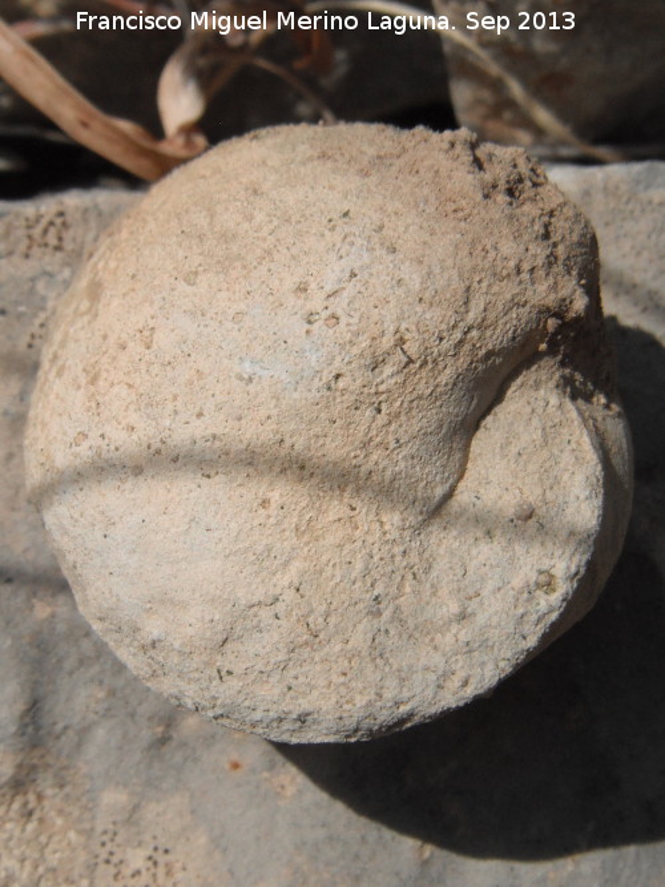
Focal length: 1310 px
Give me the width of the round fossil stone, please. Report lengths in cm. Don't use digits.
five centimetres
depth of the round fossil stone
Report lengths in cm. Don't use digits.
ten centimetres
